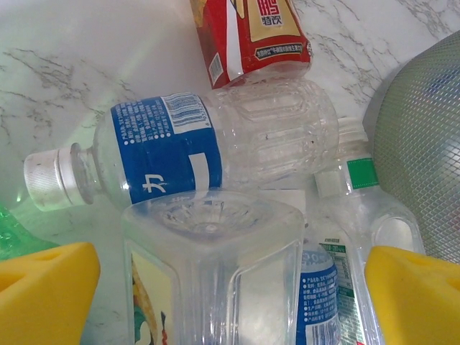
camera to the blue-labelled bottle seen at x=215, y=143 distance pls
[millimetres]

The distance between the lens and the blue-labelled bottle seen at x=215, y=143 is 136 mm.

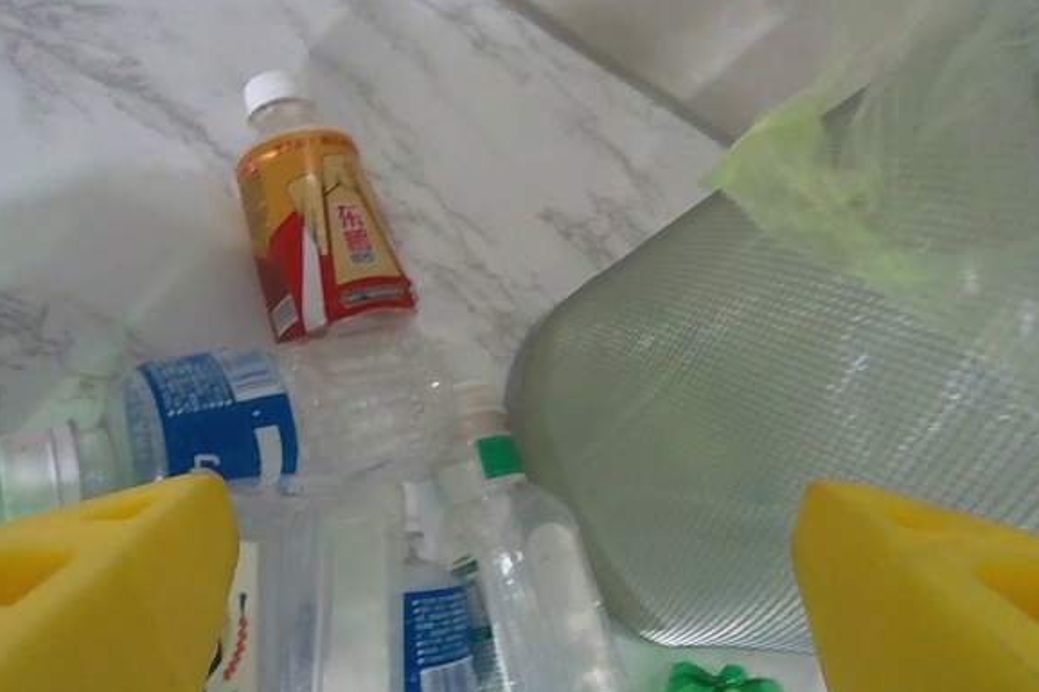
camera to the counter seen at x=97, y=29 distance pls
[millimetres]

The distance between the lens and the counter seen at x=97, y=29 is 334 mm.

